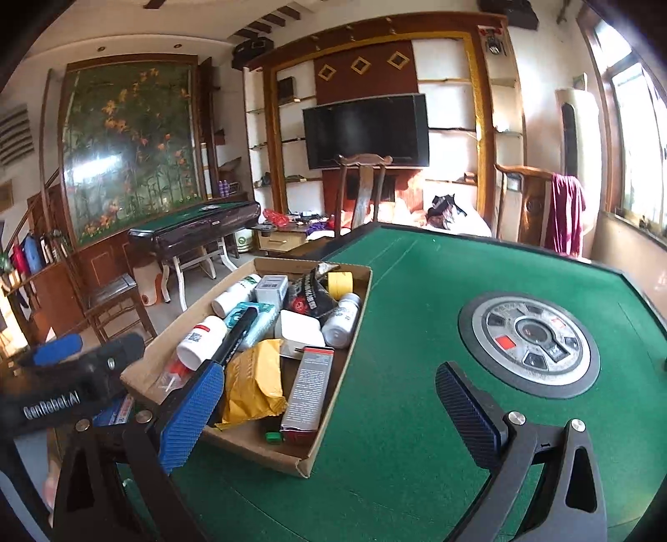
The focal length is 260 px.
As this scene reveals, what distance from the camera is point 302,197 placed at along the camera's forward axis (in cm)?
277.2

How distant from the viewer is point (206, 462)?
14.7 cm

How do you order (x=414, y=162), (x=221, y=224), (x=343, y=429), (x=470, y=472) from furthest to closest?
(x=414, y=162) > (x=221, y=224) > (x=343, y=429) > (x=470, y=472)

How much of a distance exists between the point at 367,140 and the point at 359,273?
210.2 centimetres

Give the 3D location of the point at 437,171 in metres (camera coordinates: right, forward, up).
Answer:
(0.945, 1.942, 1.024)

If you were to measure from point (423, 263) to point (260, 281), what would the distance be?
30.5 centimetres

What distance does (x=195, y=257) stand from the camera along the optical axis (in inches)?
84.55

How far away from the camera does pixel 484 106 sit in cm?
139.2

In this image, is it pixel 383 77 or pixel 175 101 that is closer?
pixel 383 77

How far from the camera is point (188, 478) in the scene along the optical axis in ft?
0.428

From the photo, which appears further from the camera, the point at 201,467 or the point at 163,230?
the point at 163,230

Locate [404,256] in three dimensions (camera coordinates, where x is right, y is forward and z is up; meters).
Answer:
(0.151, 0.502, 0.065)

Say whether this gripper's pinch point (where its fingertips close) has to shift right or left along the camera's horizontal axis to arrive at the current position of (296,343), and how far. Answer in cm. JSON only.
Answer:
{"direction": "left", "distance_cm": 3.0}

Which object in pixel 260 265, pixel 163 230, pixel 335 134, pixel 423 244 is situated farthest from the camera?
pixel 335 134

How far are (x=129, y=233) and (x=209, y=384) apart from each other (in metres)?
2.196

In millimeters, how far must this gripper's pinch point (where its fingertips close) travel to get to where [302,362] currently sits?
80

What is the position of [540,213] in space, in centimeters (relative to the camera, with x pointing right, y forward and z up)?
(104.0, 89.9, 36.9)

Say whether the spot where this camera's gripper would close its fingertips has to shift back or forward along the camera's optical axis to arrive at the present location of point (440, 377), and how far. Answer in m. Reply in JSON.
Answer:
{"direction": "back", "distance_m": 0.031}

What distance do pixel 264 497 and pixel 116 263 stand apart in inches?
111.08

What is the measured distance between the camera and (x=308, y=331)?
235mm

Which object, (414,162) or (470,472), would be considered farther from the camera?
(414,162)

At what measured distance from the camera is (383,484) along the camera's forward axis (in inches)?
5.17

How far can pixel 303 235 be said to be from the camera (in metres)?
2.429

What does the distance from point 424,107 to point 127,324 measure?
117.53 inches

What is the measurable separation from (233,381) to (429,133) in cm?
234.5

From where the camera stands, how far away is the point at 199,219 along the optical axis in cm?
145.7

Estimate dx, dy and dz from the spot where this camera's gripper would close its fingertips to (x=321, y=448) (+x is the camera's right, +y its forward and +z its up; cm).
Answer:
(-0.7, 3.4, -8.2)
